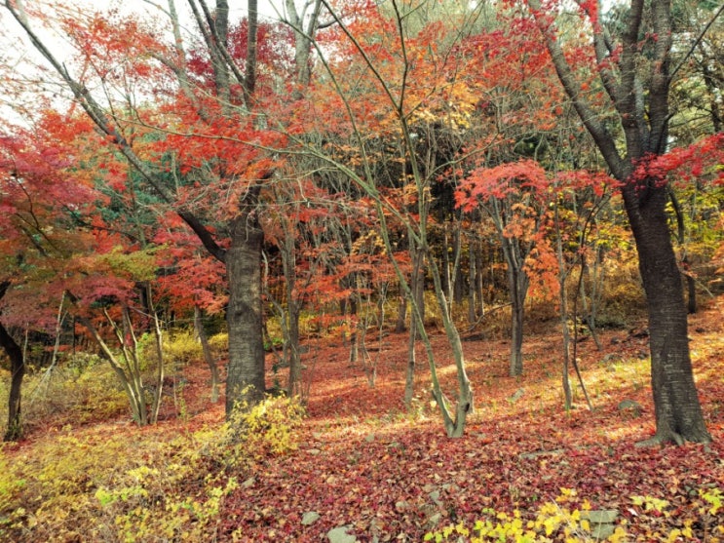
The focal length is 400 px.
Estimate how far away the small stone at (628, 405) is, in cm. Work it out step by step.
Opposite edges: (618, 404), (642, 409)
Actual size ≈ 37.1 cm
Size in the image = √((642 − 618)² + (409 − 404)²) = 25 px
Distance = focal length × actual size ÷ size in the image = 400 × 37.1 ÷ 25 = 593.6 cm
